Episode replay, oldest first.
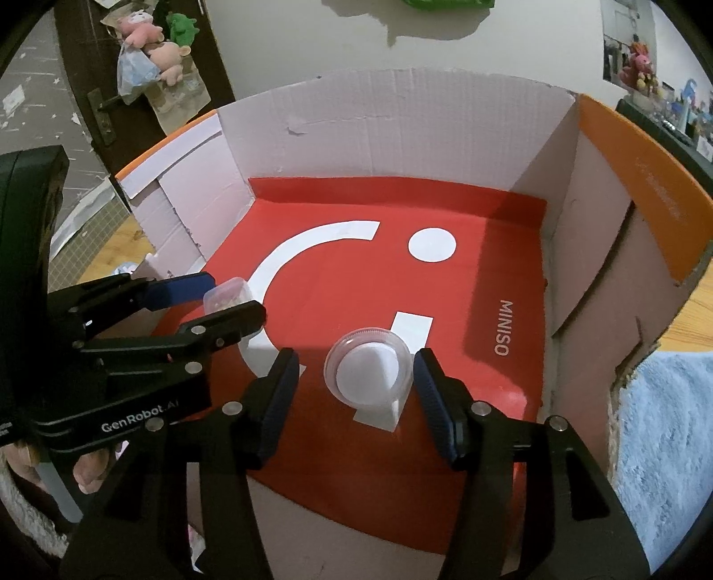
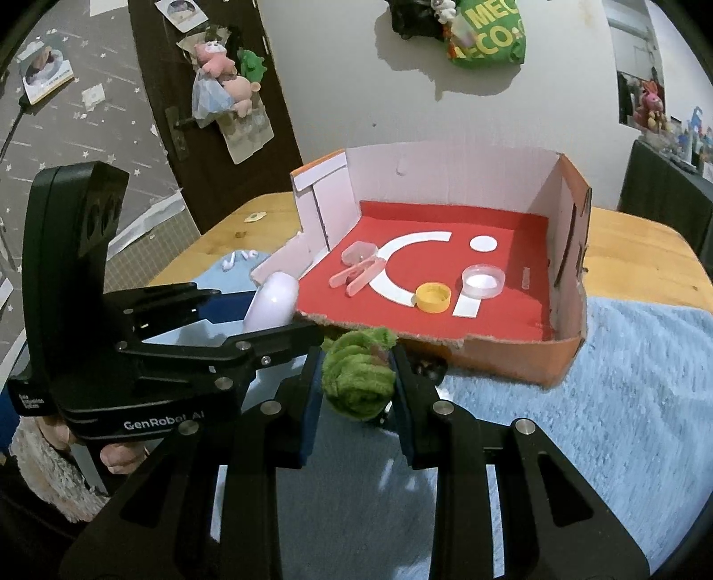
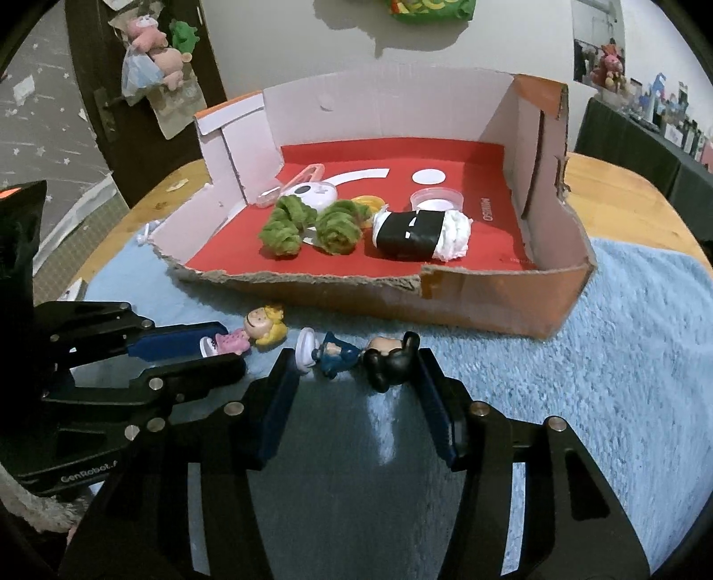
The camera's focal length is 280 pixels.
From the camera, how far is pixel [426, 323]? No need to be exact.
Pixel [426, 323] sits about 0.13 metres away.
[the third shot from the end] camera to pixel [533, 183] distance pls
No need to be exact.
About 0.14 metres from the camera.
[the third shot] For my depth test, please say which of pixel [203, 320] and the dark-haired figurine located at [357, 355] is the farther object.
Farther: pixel [203, 320]
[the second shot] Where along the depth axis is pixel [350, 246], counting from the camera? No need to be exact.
Roughly 0.32 metres from the viewpoint.
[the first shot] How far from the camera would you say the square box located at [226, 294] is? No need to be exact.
About 0.16 metres.
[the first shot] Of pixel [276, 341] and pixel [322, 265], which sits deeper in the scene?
It would be pixel [322, 265].
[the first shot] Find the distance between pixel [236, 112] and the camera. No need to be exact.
Depth: 0.19 metres.
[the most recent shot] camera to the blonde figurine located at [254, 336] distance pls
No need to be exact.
Around 0.13 metres.
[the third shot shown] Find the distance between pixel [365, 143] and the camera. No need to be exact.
0.27 metres or so.
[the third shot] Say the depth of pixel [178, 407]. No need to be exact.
I'd estimate 0.13 metres.
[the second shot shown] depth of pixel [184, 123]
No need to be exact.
About 0.87 metres from the camera.
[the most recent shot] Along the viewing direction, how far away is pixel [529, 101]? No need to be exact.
0.14 metres, roughly.
